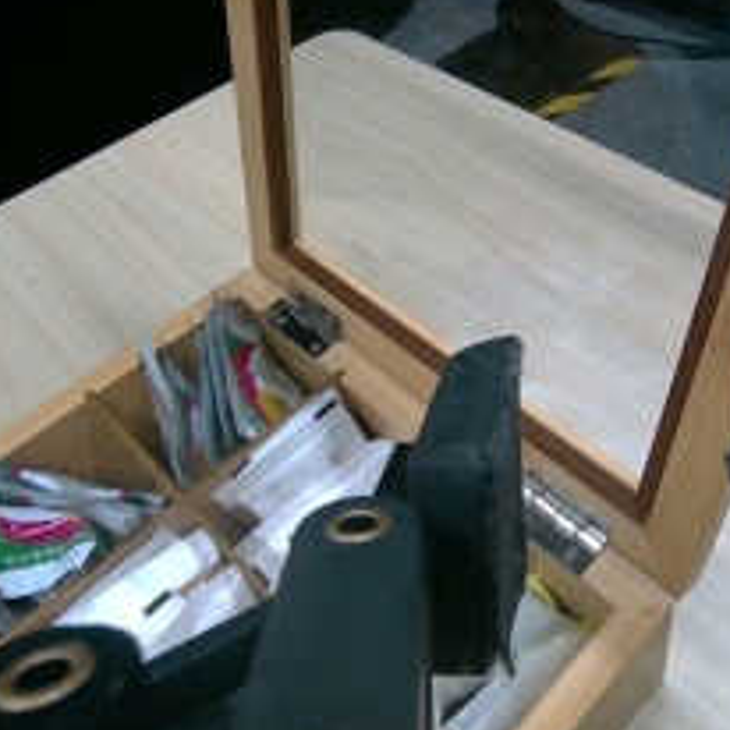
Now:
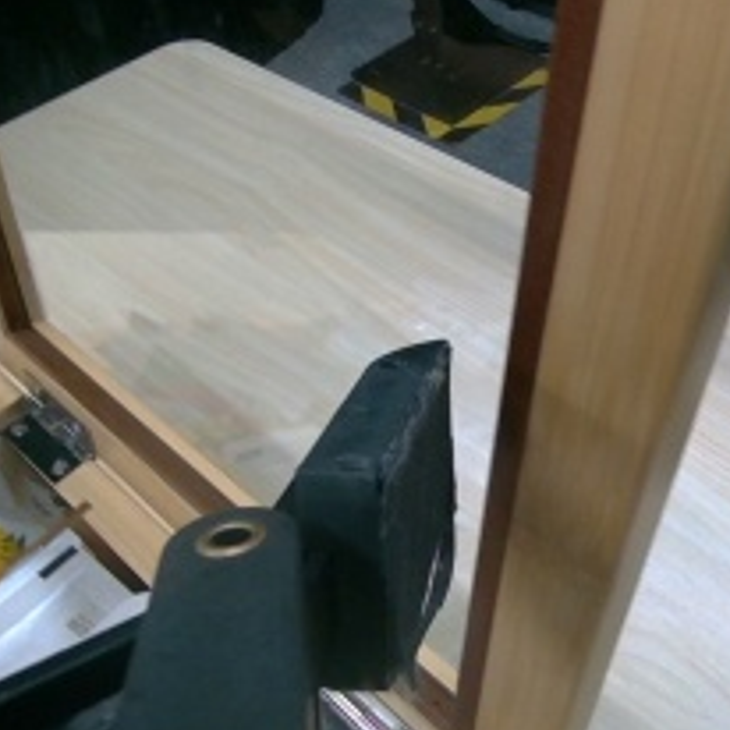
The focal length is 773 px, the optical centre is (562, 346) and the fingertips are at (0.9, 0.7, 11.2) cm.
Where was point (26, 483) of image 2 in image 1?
[278, 366]
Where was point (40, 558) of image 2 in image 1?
[314, 405]
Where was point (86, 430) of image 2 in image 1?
[338, 319]
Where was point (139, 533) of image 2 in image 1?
[382, 390]
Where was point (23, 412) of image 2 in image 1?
[281, 309]
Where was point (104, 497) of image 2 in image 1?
[352, 368]
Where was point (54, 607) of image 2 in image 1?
[320, 443]
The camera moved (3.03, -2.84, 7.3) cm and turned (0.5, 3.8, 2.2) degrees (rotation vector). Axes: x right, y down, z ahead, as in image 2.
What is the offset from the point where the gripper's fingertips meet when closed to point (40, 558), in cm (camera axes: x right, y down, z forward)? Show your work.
In image 1: (314, 405)
Lens distortion: small
Corrected for the turn = (314, 405) rotated by (-0.5, -3.8, -2.2) degrees = (259, 424)
Shift in x = 259 - 40 = 219 px
Pixels from centre = 259 - 562 = -303 px
Depth = (focal length · move right - pixels from centre · move ahead) / shift = (773 · 3.03 - (-303) · 7.3) / 219 = (2342.19 - (-2211.9)) / 219 = 4554.09 / 219 = 20.8 cm
Right of the camera ≈ -14.2 cm
Down from the camera ≈ 5.8 cm
From the fingertips = (right, down, depth) - fingertips = (-14.2, 5.8, 20.8) - (0.9, 0.7, 11.2) = (-15.1, 5.1, 9.6) cm
Between the fingers? no
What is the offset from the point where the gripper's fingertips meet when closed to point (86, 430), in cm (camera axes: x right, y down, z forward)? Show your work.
In image 1: (338, 319)
Lens distortion: small
Corrected for the turn = (338, 319) rotated by (-0.5, -3.8, -2.2) degrees = (281, 335)
Shift in x = 281 - 86 = 195 px
Pixels from centre = 281 - 562 = -281 px
Depth = (focal length · move right - pixels from centre · move ahead) / shift = (773 · 3.03 - (-281) · 7.3) / 195 = (2342.19 - (-2051.3)) / 195 = 4393.49 / 195 = 22.5 cm
Right of the camera ≈ -14.0 cm
Down from the camera ≈ 2.5 cm
From the fingertips = (right, down, depth) - fingertips = (-14.0, 2.5, 22.5) - (0.9, 0.7, 11.2) = (-14.9, 1.8, 11.3) cm
Between the fingers? no
